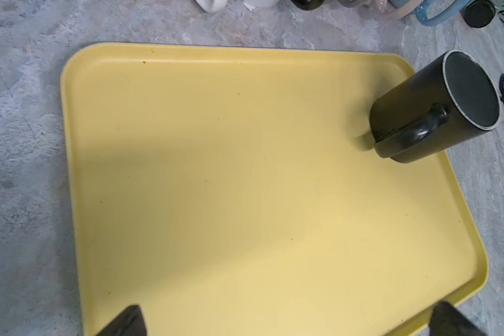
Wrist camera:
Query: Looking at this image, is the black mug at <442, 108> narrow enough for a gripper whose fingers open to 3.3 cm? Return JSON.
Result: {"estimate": false}
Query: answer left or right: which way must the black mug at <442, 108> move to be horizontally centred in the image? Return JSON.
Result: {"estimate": "left"}
